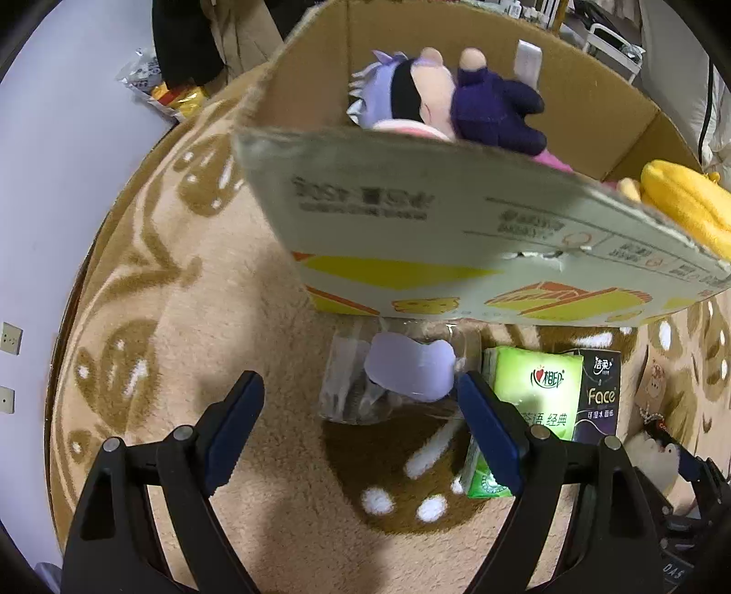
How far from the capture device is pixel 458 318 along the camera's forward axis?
5.18 inches

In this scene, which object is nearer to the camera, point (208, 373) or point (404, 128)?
point (404, 128)

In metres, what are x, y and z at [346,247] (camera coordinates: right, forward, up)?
(-0.004, 0.070, 0.013)

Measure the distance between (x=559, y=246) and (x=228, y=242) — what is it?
0.571 feet

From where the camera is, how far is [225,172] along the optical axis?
0.194 meters

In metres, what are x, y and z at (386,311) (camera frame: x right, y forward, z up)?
(0.012, 0.129, -0.006)

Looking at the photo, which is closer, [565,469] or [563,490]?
[565,469]

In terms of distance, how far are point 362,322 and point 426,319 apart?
0.108 ft

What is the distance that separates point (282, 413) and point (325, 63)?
16.3 centimetres

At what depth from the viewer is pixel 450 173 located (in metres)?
0.040

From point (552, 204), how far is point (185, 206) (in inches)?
9.22

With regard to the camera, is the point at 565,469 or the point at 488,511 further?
the point at 488,511

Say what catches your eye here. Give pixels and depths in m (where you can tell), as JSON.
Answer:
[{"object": "clear bag", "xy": [389, 375]}, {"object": "carpet", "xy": [219, 320], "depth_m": 0.147}, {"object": "doll", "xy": [457, 105], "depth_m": 0.108}, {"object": "yellow plush", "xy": [685, 206]}, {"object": "cardboard box", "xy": [457, 238], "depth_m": 0.060}]

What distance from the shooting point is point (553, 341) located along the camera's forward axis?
141 millimetres

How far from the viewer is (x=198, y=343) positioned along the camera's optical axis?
143 mm

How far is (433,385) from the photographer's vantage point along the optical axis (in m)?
0.122

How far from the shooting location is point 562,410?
0.101 meters

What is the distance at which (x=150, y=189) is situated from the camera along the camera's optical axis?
0.207 m
